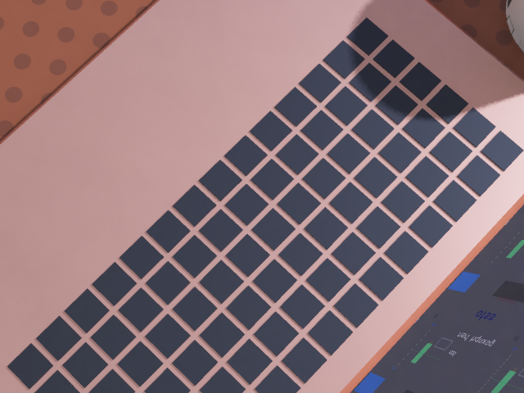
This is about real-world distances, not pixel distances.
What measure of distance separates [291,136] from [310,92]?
27 millimetres

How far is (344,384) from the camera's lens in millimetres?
510

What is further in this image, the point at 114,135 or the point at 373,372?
the point at 114,135

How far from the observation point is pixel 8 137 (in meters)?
0.547

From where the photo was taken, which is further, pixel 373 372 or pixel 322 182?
pixel 322 182

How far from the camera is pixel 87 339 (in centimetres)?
51.5

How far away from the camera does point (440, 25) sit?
0.568m

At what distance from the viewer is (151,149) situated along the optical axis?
545 millimetres

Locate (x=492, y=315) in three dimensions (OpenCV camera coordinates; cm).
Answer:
(10.3, 5.3, 46.4)

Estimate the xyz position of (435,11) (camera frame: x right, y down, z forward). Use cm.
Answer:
(9.5, -10.1, 57.0)

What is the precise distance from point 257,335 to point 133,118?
13.3 centimetres

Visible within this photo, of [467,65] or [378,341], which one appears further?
[467,65]

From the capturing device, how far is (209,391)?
507mm

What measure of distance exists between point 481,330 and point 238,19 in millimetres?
219

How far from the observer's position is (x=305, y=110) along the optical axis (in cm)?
55.1

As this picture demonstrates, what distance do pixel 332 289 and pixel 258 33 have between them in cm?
14.6

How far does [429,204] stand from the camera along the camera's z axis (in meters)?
0.538

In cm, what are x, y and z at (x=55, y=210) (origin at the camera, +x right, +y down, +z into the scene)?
(-10.6, 0.7, 53.5)

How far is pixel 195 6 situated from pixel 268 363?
19.9 cm

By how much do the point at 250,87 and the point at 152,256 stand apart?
4.15 inches

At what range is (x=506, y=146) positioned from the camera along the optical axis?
546 millimetres
